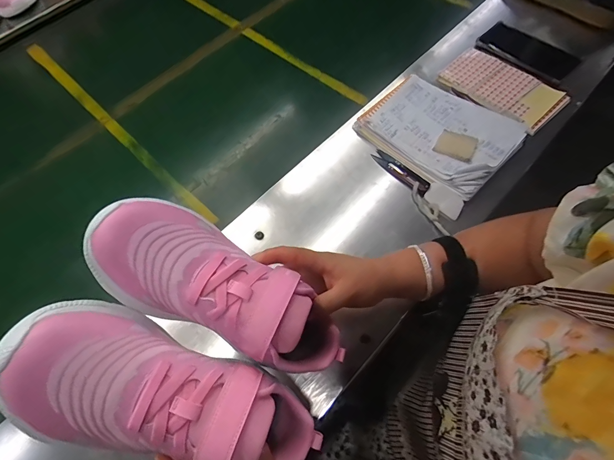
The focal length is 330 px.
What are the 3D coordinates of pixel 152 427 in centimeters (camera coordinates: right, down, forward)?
(-10.3, 13.2, 22.0)

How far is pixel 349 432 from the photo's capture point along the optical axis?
473mm

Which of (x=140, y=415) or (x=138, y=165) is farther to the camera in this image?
(x=138, y=165)

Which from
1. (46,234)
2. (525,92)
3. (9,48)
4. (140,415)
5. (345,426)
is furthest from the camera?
(9,48)

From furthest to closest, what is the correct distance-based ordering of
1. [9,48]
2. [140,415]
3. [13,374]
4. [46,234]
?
1. [9,48]
2. [46,234]
3. [140,415]
4. [13,374]

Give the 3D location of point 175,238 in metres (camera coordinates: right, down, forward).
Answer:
(-0.103, 0.006, 0.257)

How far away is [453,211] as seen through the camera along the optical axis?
0.456 meters

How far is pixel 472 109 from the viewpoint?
0.522 m

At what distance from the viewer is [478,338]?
25.8 cm

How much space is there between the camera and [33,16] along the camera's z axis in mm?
788

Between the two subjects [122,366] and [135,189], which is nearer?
[122,366]

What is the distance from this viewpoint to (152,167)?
574 mm

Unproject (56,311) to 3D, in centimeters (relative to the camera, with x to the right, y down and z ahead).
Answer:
(-16.5, 5.4, 21.6)

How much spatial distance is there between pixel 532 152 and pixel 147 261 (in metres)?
0.562

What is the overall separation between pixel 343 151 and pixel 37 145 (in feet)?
2.906

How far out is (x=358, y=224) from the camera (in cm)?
46.5

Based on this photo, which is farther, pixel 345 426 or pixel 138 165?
pixel 138 165

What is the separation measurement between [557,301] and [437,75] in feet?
1.594

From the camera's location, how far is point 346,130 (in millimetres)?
546

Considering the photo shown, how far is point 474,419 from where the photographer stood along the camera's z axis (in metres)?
0.238

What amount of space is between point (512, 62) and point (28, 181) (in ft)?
2.871

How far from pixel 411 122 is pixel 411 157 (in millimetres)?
70

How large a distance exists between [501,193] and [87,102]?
785mm
